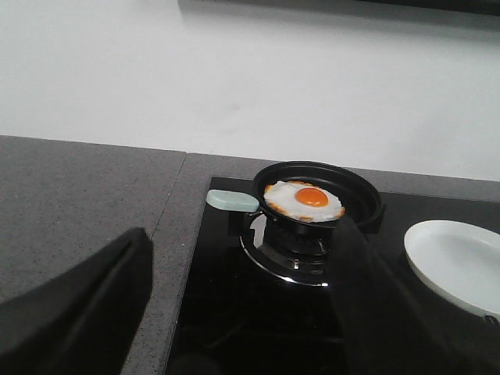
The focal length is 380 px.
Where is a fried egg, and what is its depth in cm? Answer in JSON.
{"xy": [301, 201], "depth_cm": 49.3}
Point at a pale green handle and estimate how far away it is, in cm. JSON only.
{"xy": [223, 199], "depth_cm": 40.1}
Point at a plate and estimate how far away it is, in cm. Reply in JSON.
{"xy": [454, 255], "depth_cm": 53.8}
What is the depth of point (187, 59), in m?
0.689
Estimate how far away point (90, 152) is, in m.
0.733
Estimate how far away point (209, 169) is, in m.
0.716
